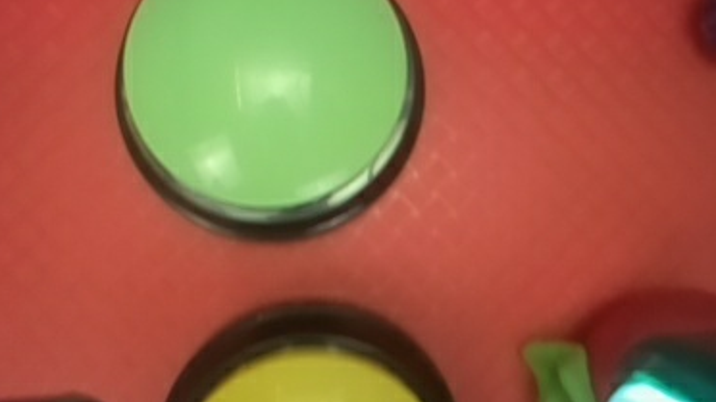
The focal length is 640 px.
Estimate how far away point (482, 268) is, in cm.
19.3
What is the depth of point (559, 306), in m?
0.20
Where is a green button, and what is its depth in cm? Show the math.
Pixel: (270, 81)
Endpoints: (122, 77), (416, 77)
Apparent span = 416 − 122 = 294 px
True span ≈ 7.3 cm
Distance = focal length × true span ÷ apparent span = 640 × 7.3 ÷ 294 = 15.9 cm
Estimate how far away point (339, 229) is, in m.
0.19
